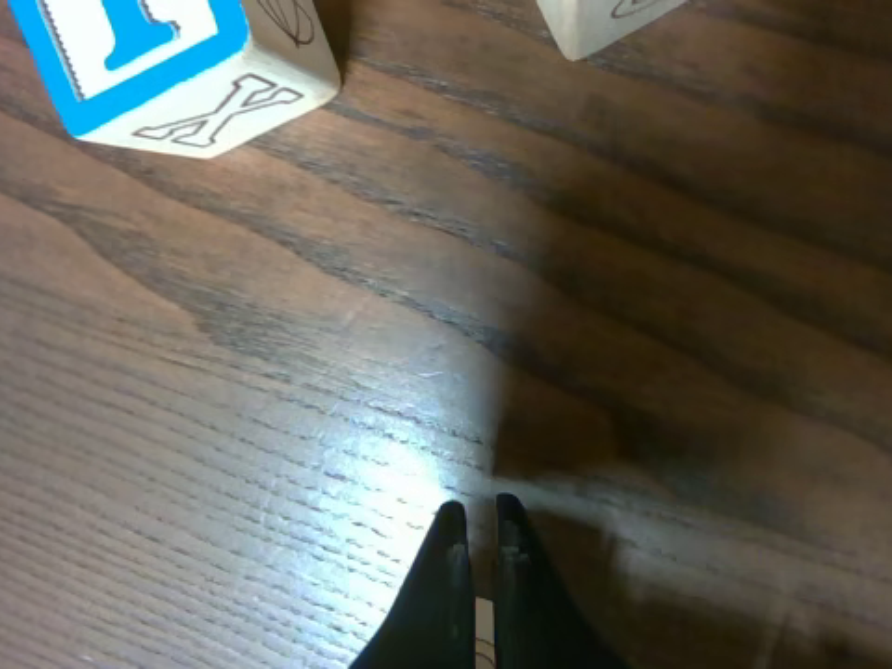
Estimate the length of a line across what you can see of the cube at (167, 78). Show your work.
True span ≈ 4.1 cm
Edge pixels: (43, 78), (339, 78)
Apparent span = 339 - 43 = 296 px
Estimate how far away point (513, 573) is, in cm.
6.8
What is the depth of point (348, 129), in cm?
10.3
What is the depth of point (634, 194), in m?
0.10
